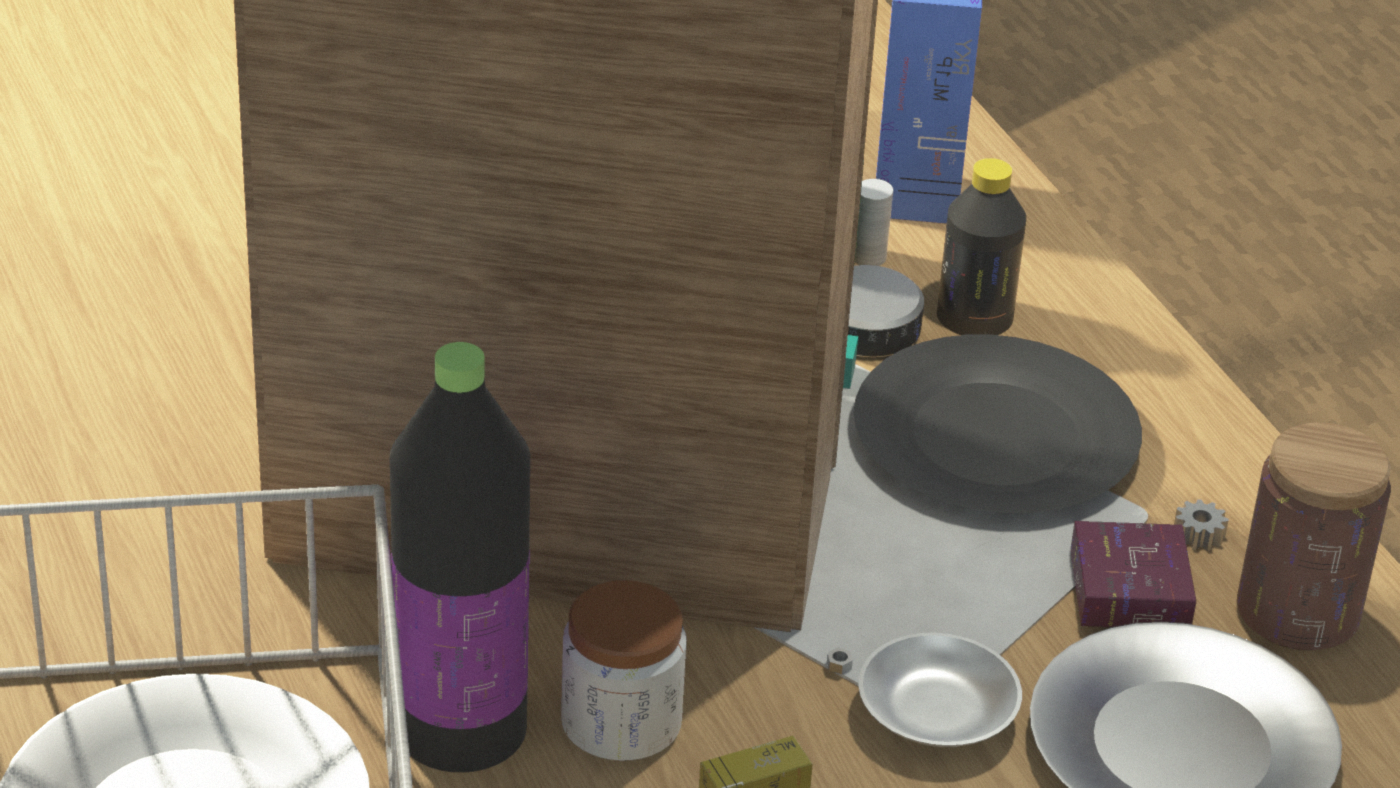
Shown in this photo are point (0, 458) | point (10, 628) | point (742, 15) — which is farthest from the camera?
point (0, 458)

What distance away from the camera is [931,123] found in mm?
2520

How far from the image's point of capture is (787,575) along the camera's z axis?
213.4cm

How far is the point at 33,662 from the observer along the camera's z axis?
211.1 centimetres

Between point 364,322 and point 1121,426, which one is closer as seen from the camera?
point 364,322

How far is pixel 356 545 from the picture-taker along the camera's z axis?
2.18 metres

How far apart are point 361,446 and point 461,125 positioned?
0.918 feet

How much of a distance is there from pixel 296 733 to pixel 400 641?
0.347 feet

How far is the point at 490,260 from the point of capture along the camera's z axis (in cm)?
201.1

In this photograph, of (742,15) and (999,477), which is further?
(999,477)

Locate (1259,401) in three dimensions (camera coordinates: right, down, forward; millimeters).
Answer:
(680, 9, 3766)

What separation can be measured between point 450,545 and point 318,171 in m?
0.26

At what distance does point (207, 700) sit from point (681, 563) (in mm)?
336

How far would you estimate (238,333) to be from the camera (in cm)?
241.6

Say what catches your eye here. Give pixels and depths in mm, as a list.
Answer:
- plate (1181,713): 2115 mm
- gear (1202,524): 2256 mm

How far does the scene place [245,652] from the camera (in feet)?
6.93

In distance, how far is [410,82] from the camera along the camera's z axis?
193.7 cm

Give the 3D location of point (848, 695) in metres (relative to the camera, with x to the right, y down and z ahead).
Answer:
(0.102, 0.206, 2.121)
